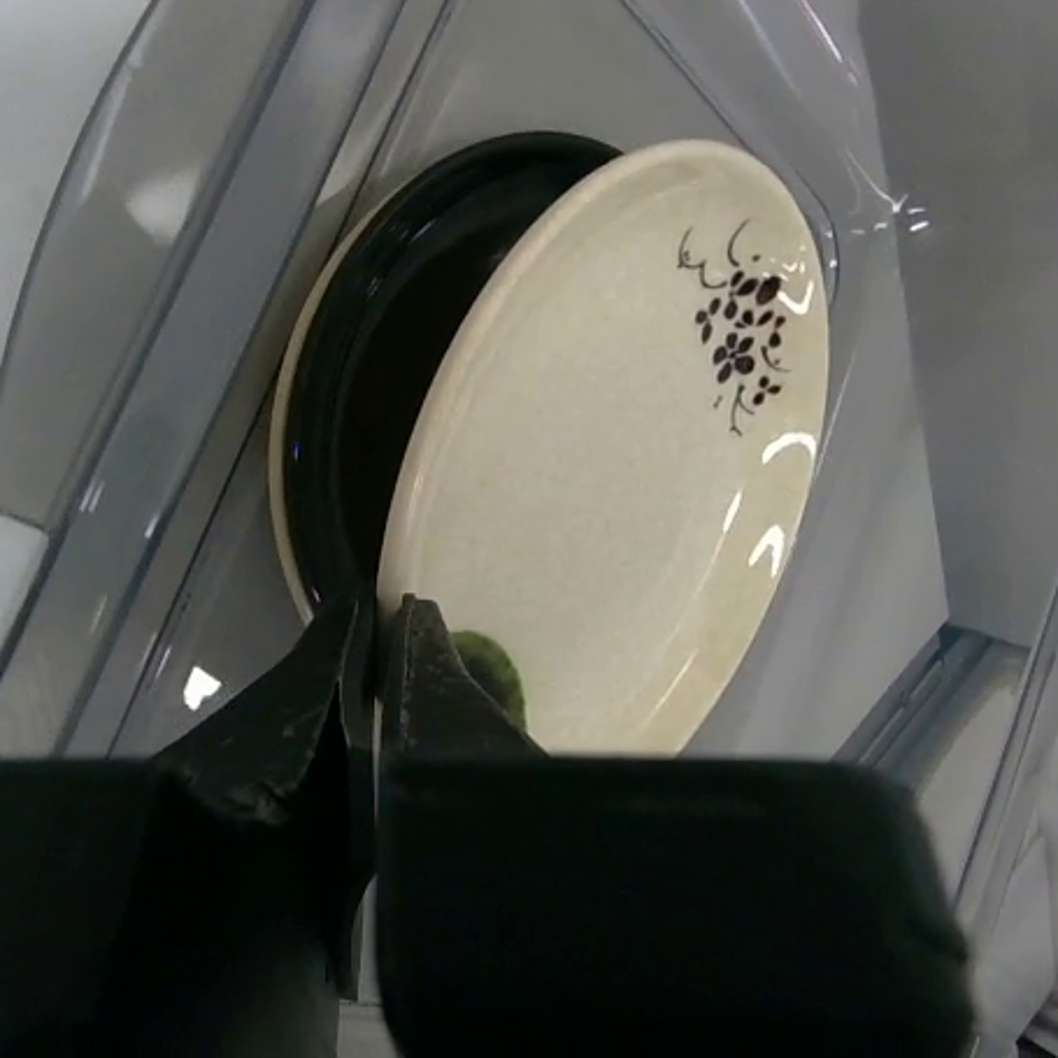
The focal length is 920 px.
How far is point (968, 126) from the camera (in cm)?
32.4
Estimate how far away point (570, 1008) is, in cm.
2.9
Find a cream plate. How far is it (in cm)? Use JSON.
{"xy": [633, 454], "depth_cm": 20.8}
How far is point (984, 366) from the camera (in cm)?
37.1
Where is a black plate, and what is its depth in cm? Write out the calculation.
Pixel: (389, 338)
Edges: (281, 541), (516, 134)
Size in the image = sqrt((516 - 281)^2 + (541 - 134)^2) = 470 px
True size: about 10.6 cm
Distance = focal length * true size / size in the image = 920 * 10.6 / 470 = 20.7 cm
